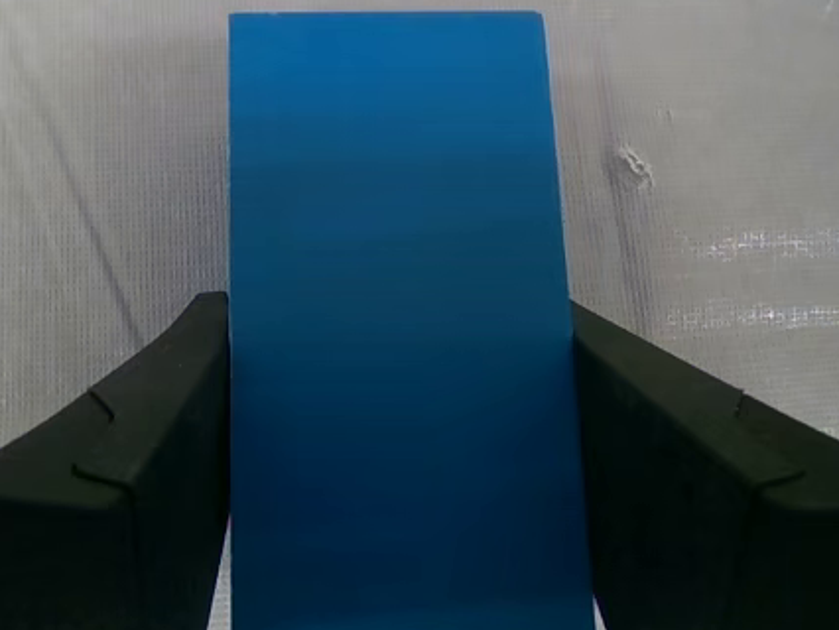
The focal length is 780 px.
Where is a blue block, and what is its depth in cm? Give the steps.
Position in the image: (408, 528)
Opposite edges: (233, 341), (570, 339)
Size in pixels = √((570 - 233)² + (341 - 339)²) = 337 px
Real size ≈ 3.9 cm
Depth = focal length · real size / size in pixels = 780 · 3.9 / 337 = 9.0 cm
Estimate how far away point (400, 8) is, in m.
0.139
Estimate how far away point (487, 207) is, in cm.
9.2
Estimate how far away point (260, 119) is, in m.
0.093
